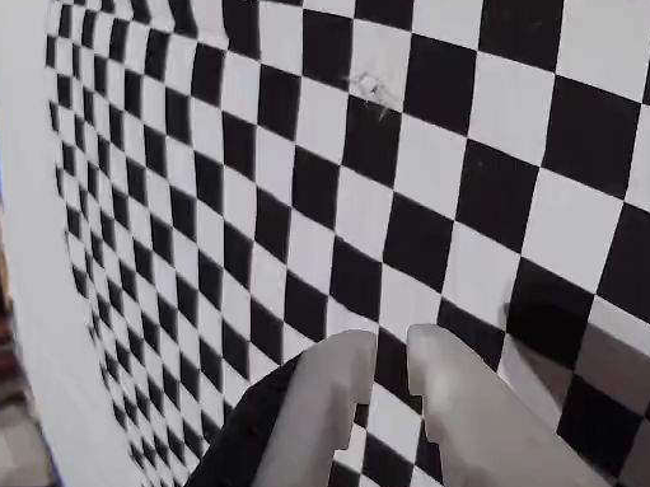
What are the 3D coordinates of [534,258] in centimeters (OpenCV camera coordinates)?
(4.4, 0.3, 14.3)

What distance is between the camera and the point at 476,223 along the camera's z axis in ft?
0.503

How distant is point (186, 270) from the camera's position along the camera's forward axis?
278mm

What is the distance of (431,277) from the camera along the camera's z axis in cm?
16.9

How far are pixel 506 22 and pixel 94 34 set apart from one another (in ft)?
0.760

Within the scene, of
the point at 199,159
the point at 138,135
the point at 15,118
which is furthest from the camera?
the point at 15,118

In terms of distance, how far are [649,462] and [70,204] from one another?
34.5cm

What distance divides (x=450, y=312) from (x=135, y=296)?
0.689ft

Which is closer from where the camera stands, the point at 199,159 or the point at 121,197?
the point at 199,159

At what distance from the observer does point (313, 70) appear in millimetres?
185

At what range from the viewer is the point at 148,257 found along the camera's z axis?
307 millimetres

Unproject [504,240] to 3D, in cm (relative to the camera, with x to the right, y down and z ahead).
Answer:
(3.9, 0.0, 14.8)

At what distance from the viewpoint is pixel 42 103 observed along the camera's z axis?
0.392 meters

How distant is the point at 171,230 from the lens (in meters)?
0.281

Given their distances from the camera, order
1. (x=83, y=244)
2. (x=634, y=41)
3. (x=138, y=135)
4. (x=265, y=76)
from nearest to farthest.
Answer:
(x=634, y=41)
(x=265, y=76)
(x=138, y=135)
(x=83, y=244)

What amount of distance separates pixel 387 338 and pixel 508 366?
0.041m

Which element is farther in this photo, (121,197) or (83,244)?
(83,244)

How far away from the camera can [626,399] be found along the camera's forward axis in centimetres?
13.1

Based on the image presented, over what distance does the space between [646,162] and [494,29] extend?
0.141 feet

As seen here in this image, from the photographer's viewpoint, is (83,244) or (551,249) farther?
(83,244)

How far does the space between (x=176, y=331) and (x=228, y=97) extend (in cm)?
12.4

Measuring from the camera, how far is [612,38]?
0.115m

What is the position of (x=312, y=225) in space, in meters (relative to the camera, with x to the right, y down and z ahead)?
(-0.004, -0.005, 0.202)
